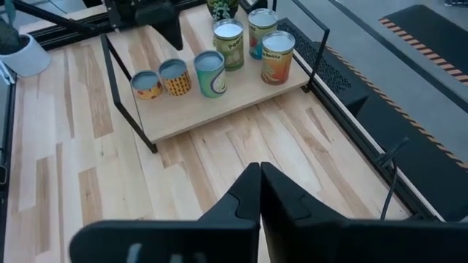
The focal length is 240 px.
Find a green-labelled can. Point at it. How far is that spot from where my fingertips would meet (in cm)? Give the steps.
Where the fingertips would meet: at (260, 173), depth ≈ 10.9 cm
Green-labelled can: at (228, 28), depth ≈ 52.9 cm
Ahead = object depth - fingertip depth = 52.9 - 10.9 = 42.0 cm
Right of the fingertips ≈ -3.0 cm
Down from the fingertips ≈ -25.2 cm
Total distance = √(ahead² + right² + down²) = √(42.0² + (-3.0)² + (-25.2)²) = 49.1 cm
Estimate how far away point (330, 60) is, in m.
1.062
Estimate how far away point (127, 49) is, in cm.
72.9
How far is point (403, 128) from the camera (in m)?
1.505
